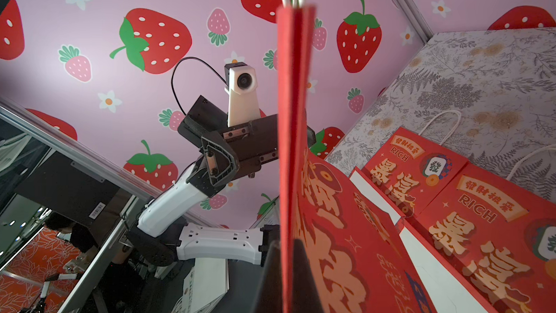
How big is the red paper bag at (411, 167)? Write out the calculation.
True size ≈ 15.8 cm
Endpoints: (386, 195), (434, 143)
Size in pixels = √((434 − 386)² + (195 − 143)²) = 71 px
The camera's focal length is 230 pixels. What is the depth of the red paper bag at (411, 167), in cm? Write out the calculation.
Distance from the camera = focal length × true size ÷ size in pixels = 230 × 15.8 ÷ 71 = 51.2 cm
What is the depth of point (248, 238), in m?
0.547
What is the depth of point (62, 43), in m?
0.626
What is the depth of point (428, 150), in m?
0.546
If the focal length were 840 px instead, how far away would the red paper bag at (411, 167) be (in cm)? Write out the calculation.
Distance from the camera = focal length × true size ÷ size in pixels = 840 × 15.8 ÷ 71 = 186.9 cm
